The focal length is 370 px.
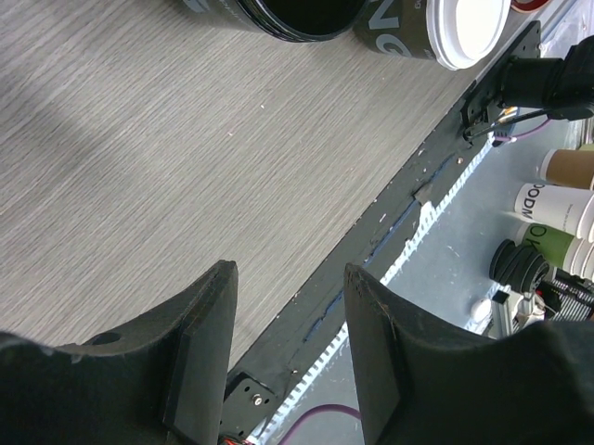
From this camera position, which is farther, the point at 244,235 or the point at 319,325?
the point at 319,325

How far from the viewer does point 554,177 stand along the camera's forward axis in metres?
0.703

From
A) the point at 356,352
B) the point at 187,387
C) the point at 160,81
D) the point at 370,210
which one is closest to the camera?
the point at 187,387

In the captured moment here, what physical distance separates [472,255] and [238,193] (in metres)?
0.506

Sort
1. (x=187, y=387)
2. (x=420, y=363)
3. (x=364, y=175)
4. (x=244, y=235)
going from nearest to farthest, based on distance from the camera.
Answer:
(x=420, y=363), (x=187, y=387), (x=244, y=235), (x=364, y=175)

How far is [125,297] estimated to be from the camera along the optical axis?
0.849 ft

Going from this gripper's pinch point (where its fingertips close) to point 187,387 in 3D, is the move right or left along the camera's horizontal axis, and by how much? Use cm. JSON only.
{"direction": "left", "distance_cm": 2.1}

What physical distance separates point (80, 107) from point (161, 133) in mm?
48

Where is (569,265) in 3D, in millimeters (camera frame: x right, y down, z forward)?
(517, 78, 686)

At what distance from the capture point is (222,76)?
25.3cm

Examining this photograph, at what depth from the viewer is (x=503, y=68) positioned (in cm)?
48.7

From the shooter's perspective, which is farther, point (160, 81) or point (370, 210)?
point (370, 210)

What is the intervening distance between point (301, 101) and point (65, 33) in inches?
6.65

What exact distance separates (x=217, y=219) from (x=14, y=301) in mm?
138

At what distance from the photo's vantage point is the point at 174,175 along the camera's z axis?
0.834 ft

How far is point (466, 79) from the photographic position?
45.4cm

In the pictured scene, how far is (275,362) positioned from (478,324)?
556mm

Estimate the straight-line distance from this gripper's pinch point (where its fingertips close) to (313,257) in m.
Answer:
0.227

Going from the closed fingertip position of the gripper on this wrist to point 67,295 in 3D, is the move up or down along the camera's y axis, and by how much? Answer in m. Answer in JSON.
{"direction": "down", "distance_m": 0.028}

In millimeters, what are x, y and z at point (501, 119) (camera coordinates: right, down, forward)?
(295, -153, 523)

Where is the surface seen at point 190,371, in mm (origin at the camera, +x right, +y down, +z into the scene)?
(-24, 33, 82)

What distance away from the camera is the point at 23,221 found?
8.08 inches

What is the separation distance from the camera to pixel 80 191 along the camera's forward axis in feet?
0.719

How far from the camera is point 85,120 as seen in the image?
0.209 meters

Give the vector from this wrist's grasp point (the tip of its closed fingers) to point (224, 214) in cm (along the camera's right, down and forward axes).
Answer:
(-5.5, -2.6, 14.1)

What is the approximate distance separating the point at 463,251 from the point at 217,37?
52.6 cm
